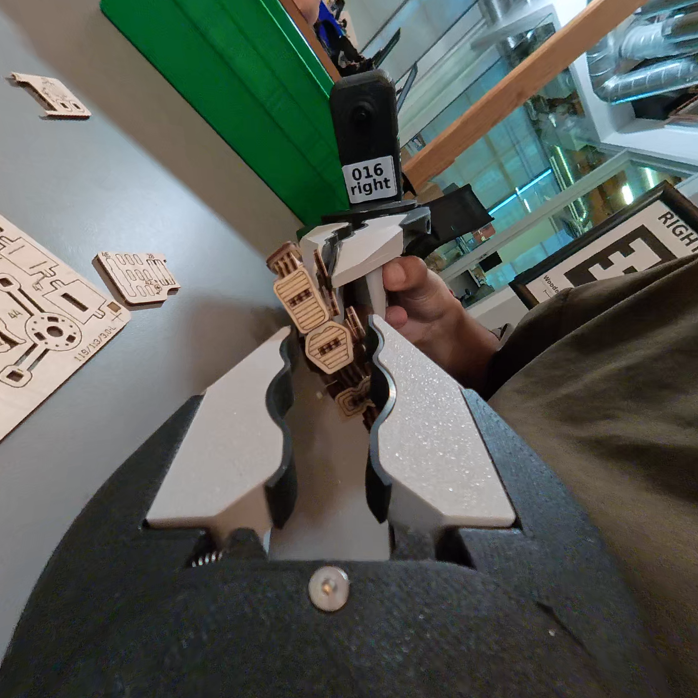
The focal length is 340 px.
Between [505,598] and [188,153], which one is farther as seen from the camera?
[188,153]

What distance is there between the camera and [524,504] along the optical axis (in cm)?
6.7

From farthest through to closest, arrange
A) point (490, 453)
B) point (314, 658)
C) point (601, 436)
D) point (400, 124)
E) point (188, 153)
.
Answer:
point (400, 124)
point (188, 153)
point (601, 436)
point (490, 453)
point (314, 658)

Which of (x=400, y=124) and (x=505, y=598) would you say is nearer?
(x=505, y=598)

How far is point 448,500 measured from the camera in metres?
0.067

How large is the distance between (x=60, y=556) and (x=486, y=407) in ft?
0.315

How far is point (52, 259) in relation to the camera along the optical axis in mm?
131

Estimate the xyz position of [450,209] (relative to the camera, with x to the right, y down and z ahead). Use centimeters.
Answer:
(67.5, -93.3, 232.3)

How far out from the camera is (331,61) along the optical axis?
1.312 meters

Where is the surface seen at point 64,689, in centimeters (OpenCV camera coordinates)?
(-3.5, 4.2, 3.8)

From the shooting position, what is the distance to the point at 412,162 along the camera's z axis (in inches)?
98.72

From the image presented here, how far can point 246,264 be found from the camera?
252 mm

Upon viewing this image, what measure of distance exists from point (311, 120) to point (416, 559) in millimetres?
369

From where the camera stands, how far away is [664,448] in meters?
0.193

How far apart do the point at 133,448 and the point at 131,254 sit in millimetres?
99

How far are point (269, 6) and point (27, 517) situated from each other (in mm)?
555

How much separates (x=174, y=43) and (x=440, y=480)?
15.40 inches

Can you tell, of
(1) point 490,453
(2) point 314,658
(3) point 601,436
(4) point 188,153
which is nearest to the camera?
(2) point 314,658

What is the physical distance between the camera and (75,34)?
0.740 feet

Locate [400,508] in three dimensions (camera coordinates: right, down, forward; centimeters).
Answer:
(1.1, 3.3, 7.0)

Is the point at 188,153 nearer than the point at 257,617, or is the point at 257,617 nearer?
the point at 257,617

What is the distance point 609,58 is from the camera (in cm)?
299.7

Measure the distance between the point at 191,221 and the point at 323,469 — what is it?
0.604ft
